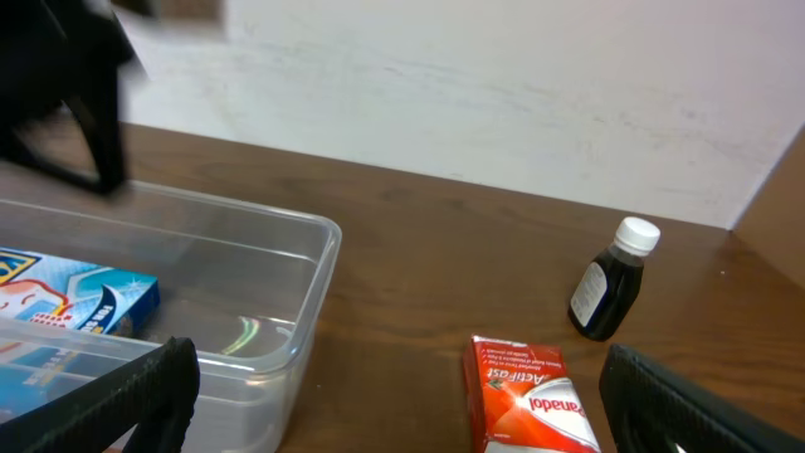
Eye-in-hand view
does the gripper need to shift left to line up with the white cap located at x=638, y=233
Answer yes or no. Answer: no
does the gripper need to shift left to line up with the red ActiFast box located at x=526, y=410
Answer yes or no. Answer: no
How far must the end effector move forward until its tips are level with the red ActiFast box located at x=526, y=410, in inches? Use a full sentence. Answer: The approach-axis offset between the TCP and the red ActiFast box located at x=526, y=410 is 4.2 in.
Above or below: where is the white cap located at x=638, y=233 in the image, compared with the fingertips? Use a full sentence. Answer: The white cap located at x=638, y=233 appears above the fingertips in the image.
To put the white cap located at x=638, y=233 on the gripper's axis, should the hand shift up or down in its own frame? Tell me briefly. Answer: Go down.
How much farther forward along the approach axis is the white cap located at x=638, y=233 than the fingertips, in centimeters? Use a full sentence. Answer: The forward offset of the white cap located at x=638, y=233 from the gripper's fingertips along the approach axis is 22.4 cm.
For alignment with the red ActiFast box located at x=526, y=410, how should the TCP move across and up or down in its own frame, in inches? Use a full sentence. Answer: It's 3.0 in right and 5.3 in down in the gripper's frame.
